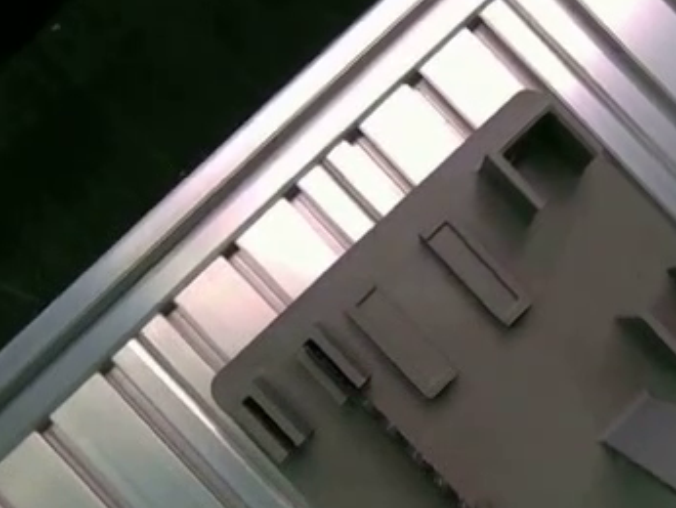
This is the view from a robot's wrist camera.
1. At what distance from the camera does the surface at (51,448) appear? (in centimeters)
Approximately 38 centimeters
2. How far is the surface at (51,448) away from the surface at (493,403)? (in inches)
Approximately 8 inches
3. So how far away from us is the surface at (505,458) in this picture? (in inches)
Approximately 14 inches
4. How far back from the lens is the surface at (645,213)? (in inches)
Approximately 14 inches
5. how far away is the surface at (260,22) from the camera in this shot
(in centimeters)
Approximately 121 centimeters
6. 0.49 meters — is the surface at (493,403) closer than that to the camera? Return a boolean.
True
